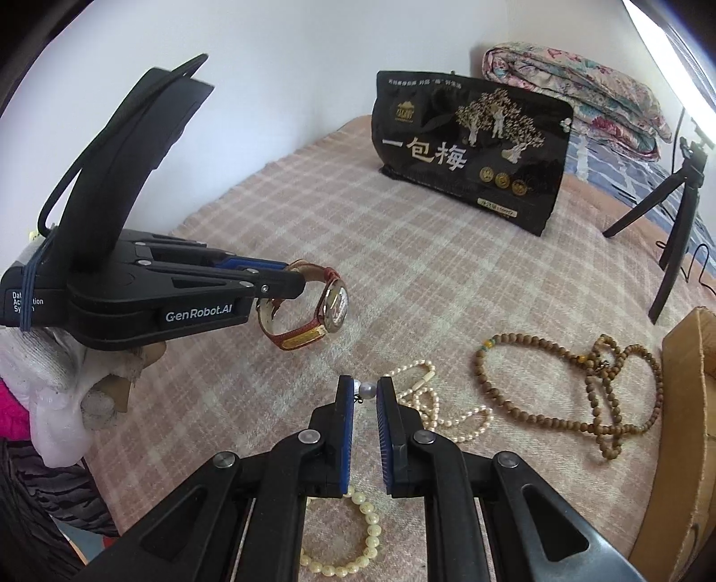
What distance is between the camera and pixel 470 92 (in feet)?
0.65

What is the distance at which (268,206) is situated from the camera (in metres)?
0.33

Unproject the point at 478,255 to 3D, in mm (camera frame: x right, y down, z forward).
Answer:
(109, -50, 234)

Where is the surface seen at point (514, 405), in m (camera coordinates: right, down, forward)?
(0.100, 0.061, 0.150)

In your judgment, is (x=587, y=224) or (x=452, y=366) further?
(x=587, y=224)

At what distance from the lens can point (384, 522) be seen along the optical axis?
123 mm

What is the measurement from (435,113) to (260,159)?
0.31m

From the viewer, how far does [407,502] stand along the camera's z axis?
129 mm

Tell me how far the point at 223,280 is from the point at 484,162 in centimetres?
27.4

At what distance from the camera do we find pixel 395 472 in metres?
0.06

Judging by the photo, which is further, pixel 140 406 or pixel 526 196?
pixel 526 196

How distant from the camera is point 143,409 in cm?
18.0

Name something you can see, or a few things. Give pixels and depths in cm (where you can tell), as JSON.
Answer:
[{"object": "pearl necklace", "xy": [429, 403]}, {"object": "wooden bead strand", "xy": [559, 394]}, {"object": "watch", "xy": [329, 308], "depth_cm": 15.7}, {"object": "pearl earring", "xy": [368, 390], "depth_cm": 12.5}, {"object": "cardboard box", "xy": [684, 403]}, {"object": "pearl bracelet", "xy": [358, 537]}]

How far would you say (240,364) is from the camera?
19.8 cm

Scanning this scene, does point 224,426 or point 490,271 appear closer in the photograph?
point 224,426

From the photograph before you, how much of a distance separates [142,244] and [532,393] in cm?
25.3

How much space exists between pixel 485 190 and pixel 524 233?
0.06 m

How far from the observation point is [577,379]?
15.1cm
